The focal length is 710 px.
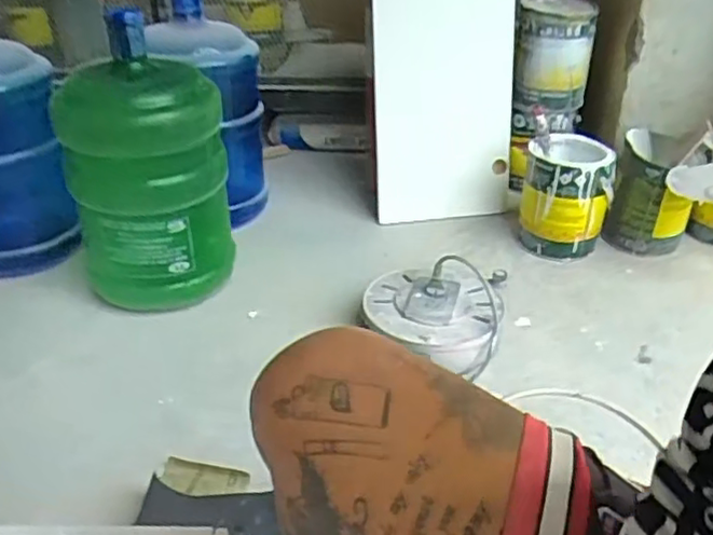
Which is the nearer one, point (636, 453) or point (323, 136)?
point (636, 453)

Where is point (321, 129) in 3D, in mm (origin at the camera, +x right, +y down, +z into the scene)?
(-86, -344, 1781)

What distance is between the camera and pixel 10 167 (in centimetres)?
116.2

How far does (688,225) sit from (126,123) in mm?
1041

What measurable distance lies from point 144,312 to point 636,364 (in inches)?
32.39

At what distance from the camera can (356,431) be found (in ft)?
1.43

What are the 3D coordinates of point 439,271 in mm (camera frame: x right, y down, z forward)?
(135, 6, 1146)

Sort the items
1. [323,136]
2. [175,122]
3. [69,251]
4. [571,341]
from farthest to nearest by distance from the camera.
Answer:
[323,136], [69,251], [571,341], [175,122]

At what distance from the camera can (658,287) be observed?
4.221 feet

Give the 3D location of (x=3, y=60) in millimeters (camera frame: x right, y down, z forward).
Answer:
(-574, -337, 1188)

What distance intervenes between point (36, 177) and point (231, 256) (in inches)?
13.35

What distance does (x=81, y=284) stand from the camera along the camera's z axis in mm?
1231

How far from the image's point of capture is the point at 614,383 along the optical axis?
1.08 metres

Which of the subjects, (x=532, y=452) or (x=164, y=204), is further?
(x=164, y=204)

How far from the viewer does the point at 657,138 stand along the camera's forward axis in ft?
4.43

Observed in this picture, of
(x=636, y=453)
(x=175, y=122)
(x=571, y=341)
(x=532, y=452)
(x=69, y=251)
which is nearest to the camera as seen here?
(x=532, y=452)

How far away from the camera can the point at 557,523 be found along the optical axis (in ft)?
1.33

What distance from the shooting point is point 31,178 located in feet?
3.86

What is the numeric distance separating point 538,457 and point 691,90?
1122mm

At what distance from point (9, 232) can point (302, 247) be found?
0.52 meters

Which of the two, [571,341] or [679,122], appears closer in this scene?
[571,341]

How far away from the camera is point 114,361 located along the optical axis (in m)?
1.15

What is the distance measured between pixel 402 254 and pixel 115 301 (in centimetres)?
54.6
